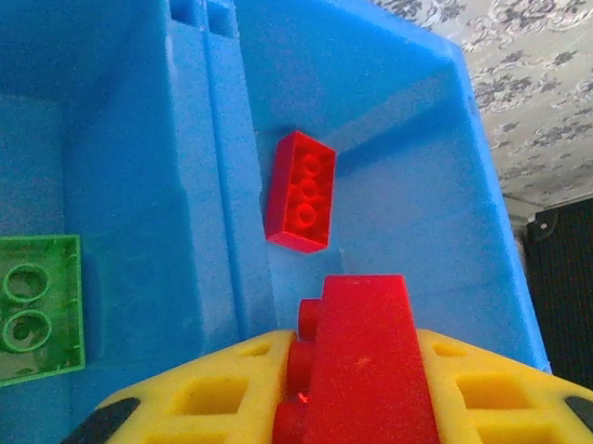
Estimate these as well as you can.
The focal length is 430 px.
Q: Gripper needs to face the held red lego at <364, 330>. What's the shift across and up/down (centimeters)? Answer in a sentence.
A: In its own frame, the gripper should go toward the held red lego at <364, 330> by 0.3cm right and 1.5cm up.
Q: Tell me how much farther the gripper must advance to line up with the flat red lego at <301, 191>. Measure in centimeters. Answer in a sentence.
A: Counting only the direction the gripper points, the flat red lego at <301, 191> is ahead of the jaw tips by 14.6cm.
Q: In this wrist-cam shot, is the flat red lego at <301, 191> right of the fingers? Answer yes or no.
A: No
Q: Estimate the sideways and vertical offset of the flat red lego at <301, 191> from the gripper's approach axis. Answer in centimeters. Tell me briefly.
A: Go 2.6cm left and 2.9cm down.
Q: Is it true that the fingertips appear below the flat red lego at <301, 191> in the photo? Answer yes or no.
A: Yes.
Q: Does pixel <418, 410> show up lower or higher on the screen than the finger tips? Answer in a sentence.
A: Pixel <418, 410> is lower in the photo.
